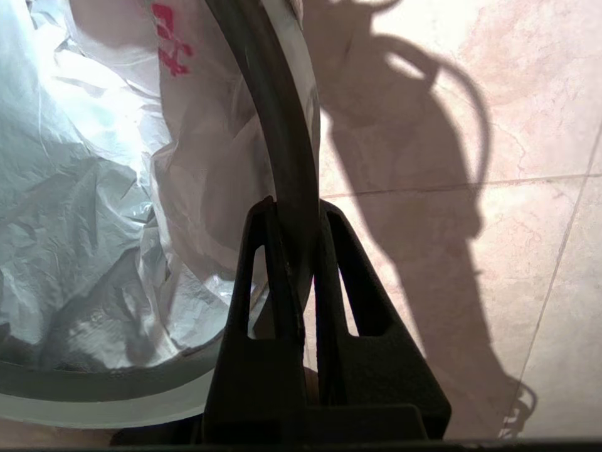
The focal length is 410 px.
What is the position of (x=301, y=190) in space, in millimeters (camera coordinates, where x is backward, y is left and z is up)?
(-106, 0, 9)

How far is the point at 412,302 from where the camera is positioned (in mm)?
537

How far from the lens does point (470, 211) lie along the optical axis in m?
0.458

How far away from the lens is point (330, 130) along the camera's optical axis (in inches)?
16.08

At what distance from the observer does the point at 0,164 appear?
0.624 feet

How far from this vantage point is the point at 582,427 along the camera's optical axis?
26.75 inches

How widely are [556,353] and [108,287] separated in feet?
1.996

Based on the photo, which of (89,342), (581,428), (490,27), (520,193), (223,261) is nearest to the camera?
(223,261)

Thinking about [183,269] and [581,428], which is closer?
[183,269]

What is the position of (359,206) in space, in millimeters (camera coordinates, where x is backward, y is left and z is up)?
(-457, -63, 21)

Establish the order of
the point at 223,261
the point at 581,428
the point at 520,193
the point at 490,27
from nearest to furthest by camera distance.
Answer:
the point at 223,261 → the point at 490,27 → the point at 520,193 → the point at 581,428

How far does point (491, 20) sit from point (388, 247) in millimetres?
245

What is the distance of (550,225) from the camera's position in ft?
1.532

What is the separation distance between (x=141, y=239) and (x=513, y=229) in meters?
0.419

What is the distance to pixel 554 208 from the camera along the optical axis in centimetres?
45.5

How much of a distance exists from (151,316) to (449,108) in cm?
33.6

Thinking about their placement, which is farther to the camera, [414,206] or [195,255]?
[414,206]

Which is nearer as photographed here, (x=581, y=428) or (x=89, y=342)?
(x=89, y=342)

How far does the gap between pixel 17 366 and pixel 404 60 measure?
36.6cm

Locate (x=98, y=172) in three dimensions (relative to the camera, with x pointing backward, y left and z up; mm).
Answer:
(-193, 101, 26)

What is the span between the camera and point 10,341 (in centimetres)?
18.8

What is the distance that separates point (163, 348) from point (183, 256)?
0.150ft

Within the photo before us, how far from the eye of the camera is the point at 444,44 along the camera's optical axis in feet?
1.192
